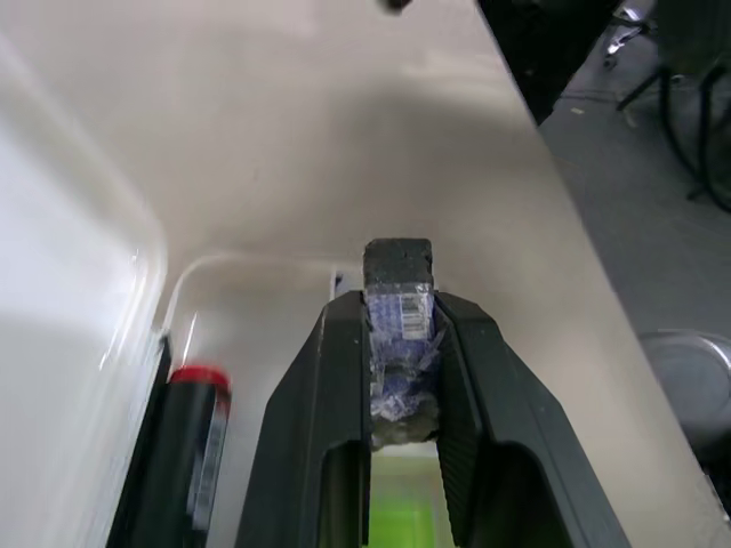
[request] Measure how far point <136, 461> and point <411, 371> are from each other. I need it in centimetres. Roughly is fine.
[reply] 9
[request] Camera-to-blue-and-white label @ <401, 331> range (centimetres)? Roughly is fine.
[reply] 8
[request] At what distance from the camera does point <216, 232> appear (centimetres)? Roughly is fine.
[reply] 17
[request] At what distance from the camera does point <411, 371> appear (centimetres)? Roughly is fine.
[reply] 8
